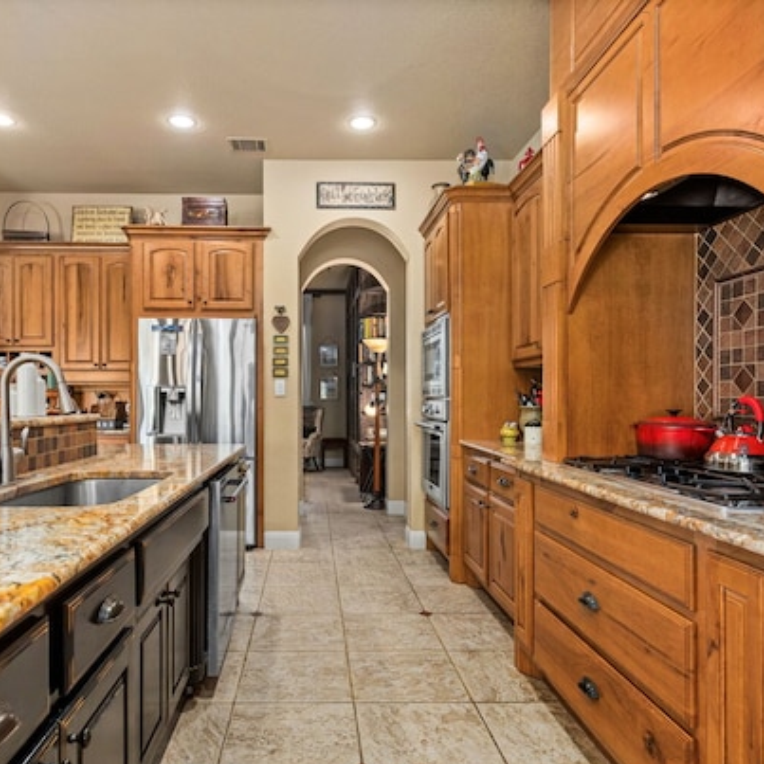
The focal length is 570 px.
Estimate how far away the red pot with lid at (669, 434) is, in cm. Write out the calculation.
Edges: (634, 432), (714, 436)
True size: about 27.5 cm
Apparent size = sqrt((714 - 634)^2 + (436 - 432)^2) = 80 px
Distance = focal length * true size / apparent size = 570 * 27.5 / 80 = 195.9 cm
